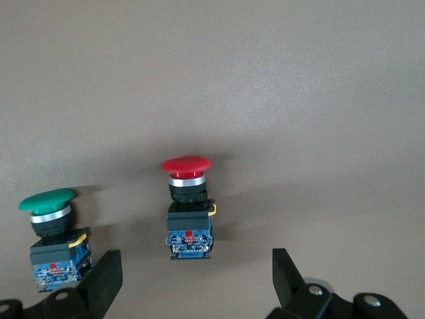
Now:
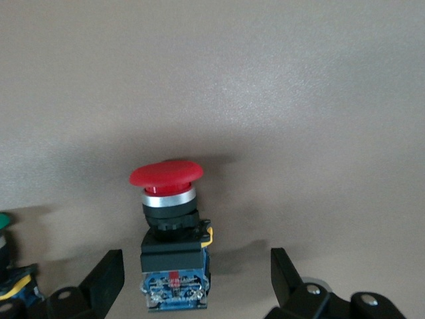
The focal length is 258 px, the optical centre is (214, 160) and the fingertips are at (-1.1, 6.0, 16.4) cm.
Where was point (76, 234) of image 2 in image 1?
[118, 206]
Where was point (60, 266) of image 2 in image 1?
[105, 230]
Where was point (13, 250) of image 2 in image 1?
[74, 216]
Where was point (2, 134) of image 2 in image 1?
[71, 134]
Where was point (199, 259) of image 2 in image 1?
[207, 223]
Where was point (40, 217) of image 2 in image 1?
[93, 194]
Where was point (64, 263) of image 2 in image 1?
[108, 227]
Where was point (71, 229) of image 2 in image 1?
[114, 203]
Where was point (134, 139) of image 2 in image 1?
[163, 141]
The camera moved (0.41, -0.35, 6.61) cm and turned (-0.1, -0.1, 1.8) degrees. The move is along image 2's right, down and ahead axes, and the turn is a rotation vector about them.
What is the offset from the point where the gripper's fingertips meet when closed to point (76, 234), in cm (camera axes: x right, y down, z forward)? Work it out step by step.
In image 1: (118, 206)
Lens distortion: small
Without the rotation = (118, 206) rotated by (0.1, 0.1, -1.8) degrees = (120, 208)
Shift in x = 120 - 76 = 44 px
Pixels from centre = 120 - 214 = -94 px
Depth = (focal length × move right - pixels from centre × move ahead) / shift = (258 × 0.41 - (-94) × 6.61) / 44 = (105.78 - (-621.34)) / 44 = 727.12 / 44 = 16.5 cm
Right of the camera = (x - centre x) × depth / focal length = (76 - 214) × 16.5 / 258 = -8.8 cm
Down from the camera = (y - centre y) × depth / focal length = (234 - 160) × 16.5 / 258 = 4.7 cm
Offset = (right, down, depth) - fingertips = (-8.8, 4.7, 16.5) - (-1.1, 6.0, 16.4) = (-7.7, -1.3, 0.1) cm
If I closed now, would that point be between the fingertips? no
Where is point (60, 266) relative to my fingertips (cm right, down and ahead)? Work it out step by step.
In image 1: (105, 230)
Lens distortion: small
Without the rotation = (105, 230) rotated by (0.1, 0.1, -1.8) degrees = (108, 233)
Shift in x = 108 - 60 = 48 px
Pixels from centre = 108 - 214 = -106 px
Depth = (focal length × move right - pixels from centre × move ahead) / shift = (258 × 0.41 - (-106) × 6.61) / 48 = (105.78 - (-700.66)) / 48 = 806.44 / 48 = 16.8 cm
Right of the camera ≈ -10.2 cm
Down from the camera ≈ 7.0 cm
Offset = (right, down, depth) - fingertips = (-10.2, 7.0, 16.8) - (-1.1, 6.0, 16.4) = (-9.1, 1.0, 0.4) cm
If I closed now, would that point be between the fingertips? no
